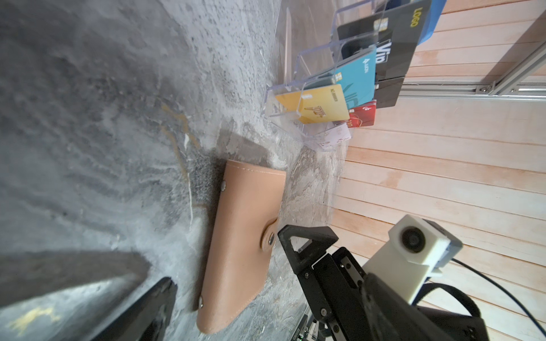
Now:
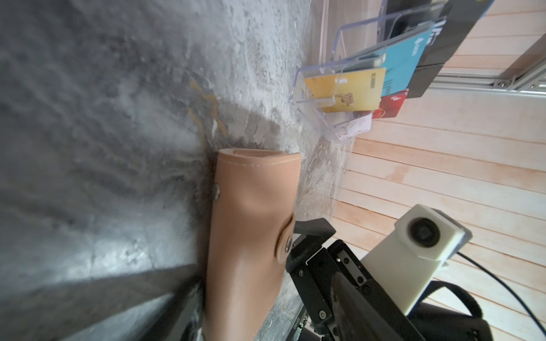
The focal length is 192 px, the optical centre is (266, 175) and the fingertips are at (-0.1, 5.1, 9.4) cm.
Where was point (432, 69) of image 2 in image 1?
[395, 81]
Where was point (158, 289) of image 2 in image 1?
[138, 277]
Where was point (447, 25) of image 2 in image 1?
[394, 46]
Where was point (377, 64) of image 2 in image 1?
[334, 81]
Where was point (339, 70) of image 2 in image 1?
[301, 88]
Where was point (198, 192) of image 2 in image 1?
[174, 195]
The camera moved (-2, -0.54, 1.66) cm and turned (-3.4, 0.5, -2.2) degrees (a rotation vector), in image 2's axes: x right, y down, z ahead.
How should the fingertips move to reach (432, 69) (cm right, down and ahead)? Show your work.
Match in image 1: (395, 81)
Lens distortion: small
With the camera's turn undone = (395, 81) rotated by (3.4, -0.5, 2.2) degrees = (400, 72)
Shift in x = 400 - 432 = -32 px
Pixels from centre = 400 - 266 = 134 px
Depth = (focal length × move right - pixels from centre × move ahead) / shift = (192 × (-2) - 134 × 1.66) / (-32) = (-384 - 222.44) / (-32) = -606.44 / (-32) = 19.0 cm
Right of the camera ≈ 16.5 cm
Down from the camera ≈ -9.9 cm
From the fingertips = (right, down, depth) - fingertips = (16.5, -9.9, 19.0) - (-0.1, 5.1, 9.4) = (16.6, -15.0, 9.6) cm
Between the fingers? no
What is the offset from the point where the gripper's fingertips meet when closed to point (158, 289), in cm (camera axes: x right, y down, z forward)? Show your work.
Match in image 1: (138, 277)
Lens distortion: small
With the camera's turn undone = (138, 277) rotated by (3.4, -0.5, 2.2) degrees = (136, 259)
Shift in y = 259 - 289 = -30 px
Pixels from centre = 259 - 175 = 84 px
Depth = (focal length × move down - pixels from centre × move ahead) / shift = (192 × (-0.54) - 84 × 1.66) / (-30) = (-103.68 - 139.44) / (-30) = -243.12 / (-30) = 8.1 cm
Right of the camera ≈ -4.6 cm
Down from the camera ≈ 4.5 cm
From the fingertips = (right, down, depth) - fingertips = (-4.6, 4.5, 8.1) - (-0.1, 5.1, 9.4) = (-4.5, -0.6, -1.3) cm
Between the fingers? maybe
